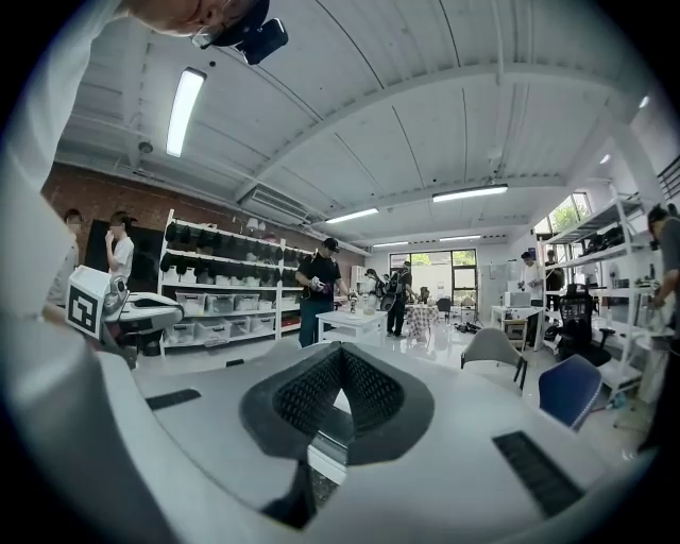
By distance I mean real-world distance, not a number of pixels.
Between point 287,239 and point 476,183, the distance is 4.35 m.
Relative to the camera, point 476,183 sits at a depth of 2.08 m.
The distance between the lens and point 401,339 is 3.18 m.
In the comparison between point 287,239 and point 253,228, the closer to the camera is point 253,228.
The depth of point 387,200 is 3.07 m.
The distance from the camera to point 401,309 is 3.42 m.
